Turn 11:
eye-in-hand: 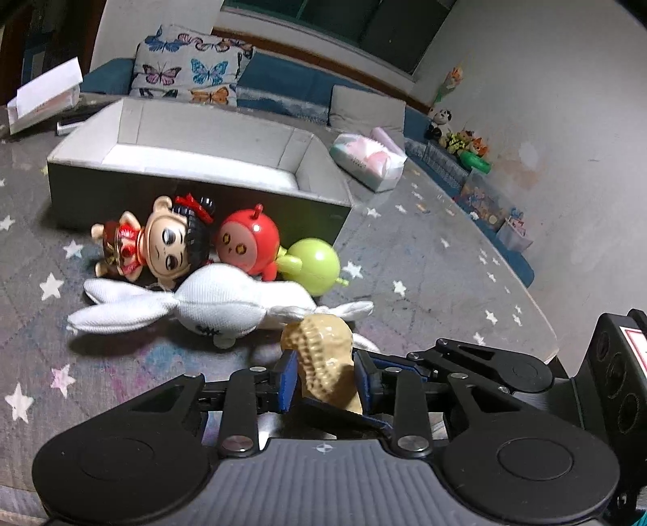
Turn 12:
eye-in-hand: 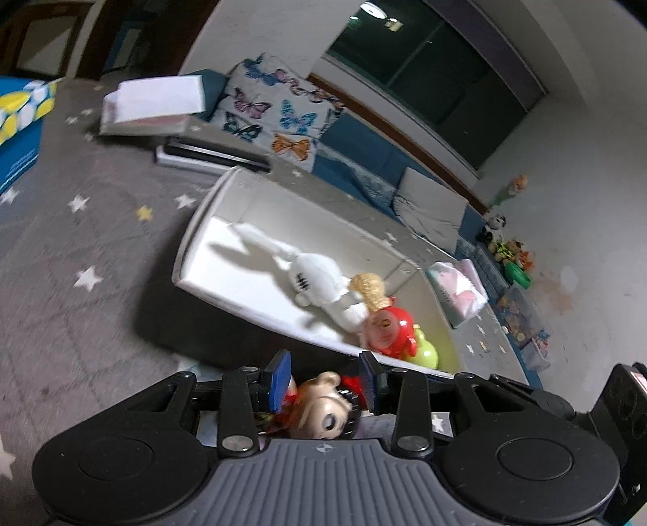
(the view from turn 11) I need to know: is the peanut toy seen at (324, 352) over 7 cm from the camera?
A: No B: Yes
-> B: Yes
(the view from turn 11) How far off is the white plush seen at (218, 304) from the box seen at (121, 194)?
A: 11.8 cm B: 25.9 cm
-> A: 11.8 cm
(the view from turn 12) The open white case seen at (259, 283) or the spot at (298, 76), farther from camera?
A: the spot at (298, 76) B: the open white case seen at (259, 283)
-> A: the spot at (298, 76)
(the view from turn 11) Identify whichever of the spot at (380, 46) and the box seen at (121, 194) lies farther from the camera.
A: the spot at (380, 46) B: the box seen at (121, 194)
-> A: the spot at (380, 46)
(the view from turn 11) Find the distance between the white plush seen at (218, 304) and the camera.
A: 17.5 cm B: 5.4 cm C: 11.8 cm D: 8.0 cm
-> A: 17.5 cm
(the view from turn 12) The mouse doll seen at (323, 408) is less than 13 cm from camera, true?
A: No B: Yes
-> A: No
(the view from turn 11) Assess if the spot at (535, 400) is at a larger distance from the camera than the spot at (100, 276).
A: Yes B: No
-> B: No
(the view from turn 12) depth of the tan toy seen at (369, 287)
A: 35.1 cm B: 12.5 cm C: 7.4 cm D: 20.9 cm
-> A: 35.1 cm
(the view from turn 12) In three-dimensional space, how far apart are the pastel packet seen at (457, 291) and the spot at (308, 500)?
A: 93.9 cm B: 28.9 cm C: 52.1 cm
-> C: 52.1 cm
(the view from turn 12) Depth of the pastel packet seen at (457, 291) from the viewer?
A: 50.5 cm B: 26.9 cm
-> A: 50.5 cm
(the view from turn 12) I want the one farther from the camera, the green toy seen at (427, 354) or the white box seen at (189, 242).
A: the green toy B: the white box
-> A: the green toy
